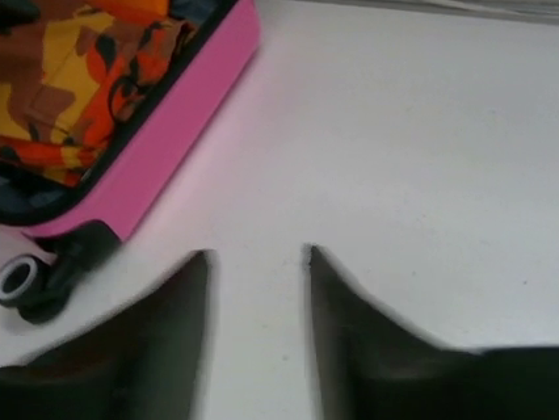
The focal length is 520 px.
What's the range from the camera to the luggage at (169, 124)?
A: 28.0cm B: 180.4cm C: 52.1cm D: 97.0cm
C
What's the range from the camera to point (273, 196)?
A: 26.7cm B: 53.1cm C: 13.4cm
B
What's the range from the camera to point (42, 4)?
A: 212.4cm B: 61.6cm C: 114.3cm D: 33.1cm
B
What's the range from the camera to point (206, 11)?
A: 43.6cm B: 65.9cm
B
What's the range from the camera to point (390, 234)?
A: 47.3cm B: 21.9cm
A
What's the range from the camera to point (238, 349)?
A: 21.2cm B: 44.8cm
B
